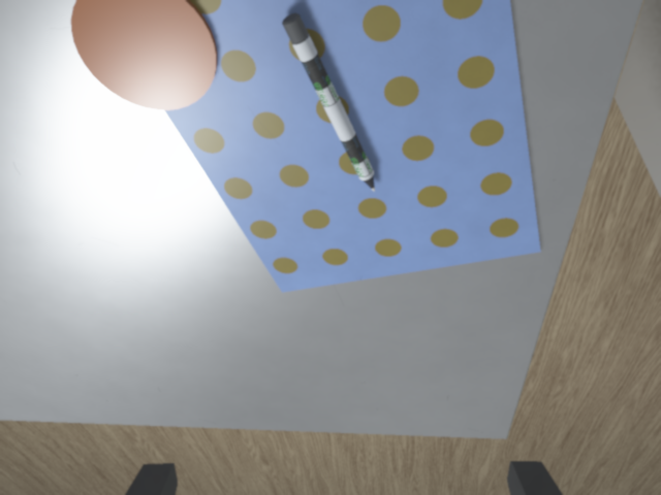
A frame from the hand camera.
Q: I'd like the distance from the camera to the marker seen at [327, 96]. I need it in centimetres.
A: 36.2 cm
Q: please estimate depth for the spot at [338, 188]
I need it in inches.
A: 17.1 in
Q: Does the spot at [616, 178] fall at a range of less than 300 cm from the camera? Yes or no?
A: yes
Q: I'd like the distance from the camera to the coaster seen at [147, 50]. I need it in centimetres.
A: 35.7 cm
